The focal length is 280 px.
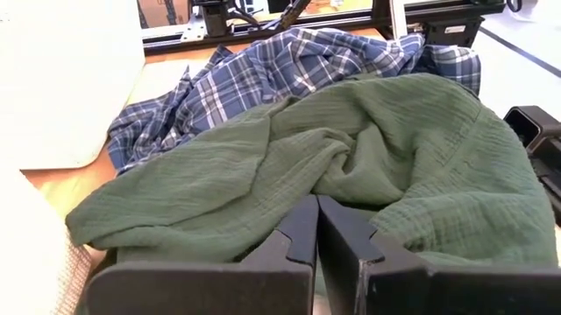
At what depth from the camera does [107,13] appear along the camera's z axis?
39.2 cm

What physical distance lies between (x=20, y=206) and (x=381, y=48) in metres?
0.37

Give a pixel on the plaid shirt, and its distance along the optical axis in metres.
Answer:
(289, 65), 0.357 metres

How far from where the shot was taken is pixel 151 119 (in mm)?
390

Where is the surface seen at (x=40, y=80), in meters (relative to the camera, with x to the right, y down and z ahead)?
(-0.242, -0.081, 0.281)

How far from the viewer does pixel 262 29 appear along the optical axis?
2.030 feet

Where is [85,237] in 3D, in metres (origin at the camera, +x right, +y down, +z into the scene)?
(-0.152, 0.059, 0.216)

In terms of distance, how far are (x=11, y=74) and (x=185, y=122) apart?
16.9 cm

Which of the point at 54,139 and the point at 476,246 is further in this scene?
the point at 54,139

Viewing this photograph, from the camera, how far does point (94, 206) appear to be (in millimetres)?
223

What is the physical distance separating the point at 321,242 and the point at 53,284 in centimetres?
24.1

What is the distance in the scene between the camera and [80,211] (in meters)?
0.22

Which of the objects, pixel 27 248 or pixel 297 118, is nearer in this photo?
pixel 27 248

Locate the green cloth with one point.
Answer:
[395,166]

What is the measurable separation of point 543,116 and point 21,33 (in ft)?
1.70

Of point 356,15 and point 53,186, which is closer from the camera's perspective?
point 53,186

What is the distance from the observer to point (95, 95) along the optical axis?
14.45 inches

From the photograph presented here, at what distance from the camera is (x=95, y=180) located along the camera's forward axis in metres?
0.35

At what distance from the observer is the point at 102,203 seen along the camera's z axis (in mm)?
224
